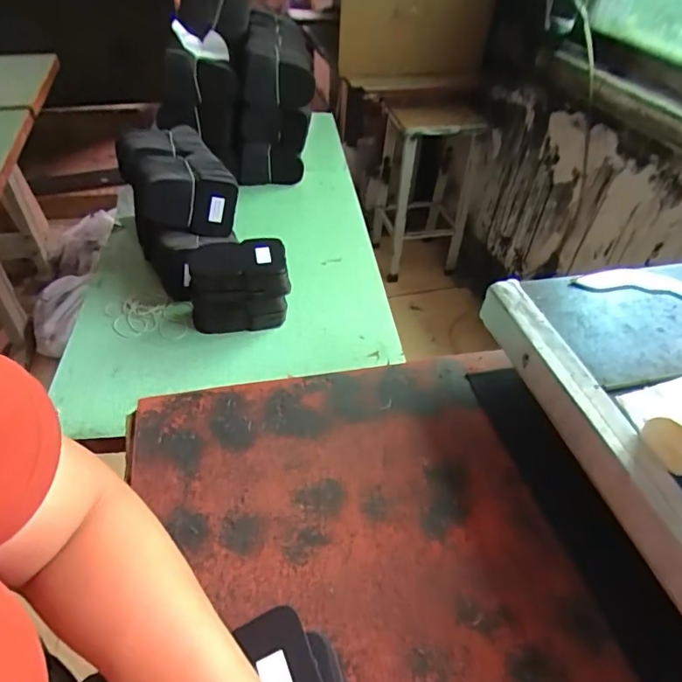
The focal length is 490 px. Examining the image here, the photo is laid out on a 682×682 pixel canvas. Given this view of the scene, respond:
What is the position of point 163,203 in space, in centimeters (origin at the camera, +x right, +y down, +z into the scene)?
(-28.2, -22.0, 78.7)

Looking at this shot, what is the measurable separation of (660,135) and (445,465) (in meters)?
1.154

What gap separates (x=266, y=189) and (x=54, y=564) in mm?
964

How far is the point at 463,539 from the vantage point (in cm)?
49.8

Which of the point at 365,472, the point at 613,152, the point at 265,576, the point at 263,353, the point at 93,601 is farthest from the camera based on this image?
the point at 613,152

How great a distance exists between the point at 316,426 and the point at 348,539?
0.143 meters

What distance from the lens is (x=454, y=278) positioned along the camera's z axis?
90.13 inches

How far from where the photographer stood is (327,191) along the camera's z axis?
1.159 metres

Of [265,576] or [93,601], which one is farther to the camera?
[265,576]

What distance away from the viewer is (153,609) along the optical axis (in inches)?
12.65

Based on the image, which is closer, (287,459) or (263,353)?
(287,459)

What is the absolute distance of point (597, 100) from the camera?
141.0cm

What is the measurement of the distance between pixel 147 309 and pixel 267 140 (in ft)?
1.542

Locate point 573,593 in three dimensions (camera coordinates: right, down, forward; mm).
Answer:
(217, 236, 462)

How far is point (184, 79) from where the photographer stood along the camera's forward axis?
939 millimetres

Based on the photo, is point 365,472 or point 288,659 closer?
point 288,659

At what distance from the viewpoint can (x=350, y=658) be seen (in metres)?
0.421

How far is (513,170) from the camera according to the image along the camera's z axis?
185.6 centimetres

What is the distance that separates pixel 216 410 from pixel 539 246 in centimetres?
154.6

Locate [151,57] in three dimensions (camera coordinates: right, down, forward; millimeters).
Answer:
(-404, -606, 1054)

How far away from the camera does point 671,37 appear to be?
143.3 centimetres

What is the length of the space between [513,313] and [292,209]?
671 millimetres

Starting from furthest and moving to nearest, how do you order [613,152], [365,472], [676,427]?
[613,152], [365,472], [676,427]
